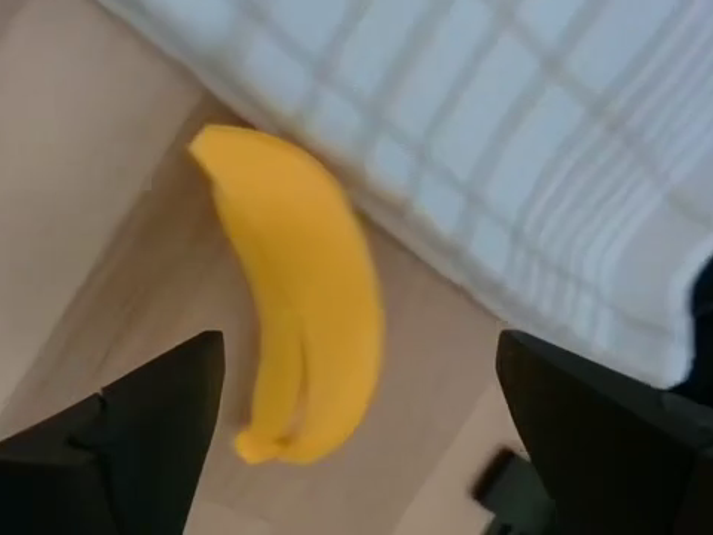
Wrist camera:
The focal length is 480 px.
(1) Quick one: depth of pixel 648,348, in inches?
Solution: 7.0 in
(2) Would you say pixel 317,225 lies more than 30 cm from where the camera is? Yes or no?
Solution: No
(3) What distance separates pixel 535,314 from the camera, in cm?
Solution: 16.3 cm
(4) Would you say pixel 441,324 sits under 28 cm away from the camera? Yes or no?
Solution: Yes
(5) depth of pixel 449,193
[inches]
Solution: 5.6 in
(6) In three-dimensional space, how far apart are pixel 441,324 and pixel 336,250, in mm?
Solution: 57 mm
